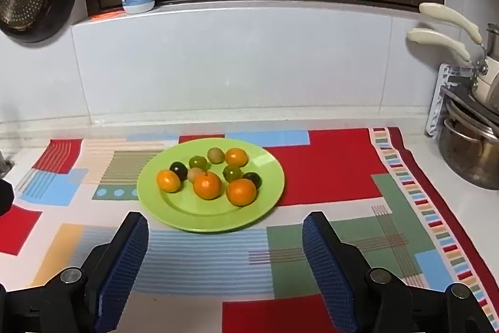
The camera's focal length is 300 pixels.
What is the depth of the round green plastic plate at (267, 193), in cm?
43.3
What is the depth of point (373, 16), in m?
0.446
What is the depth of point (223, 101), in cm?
53.6
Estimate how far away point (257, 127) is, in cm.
54.1
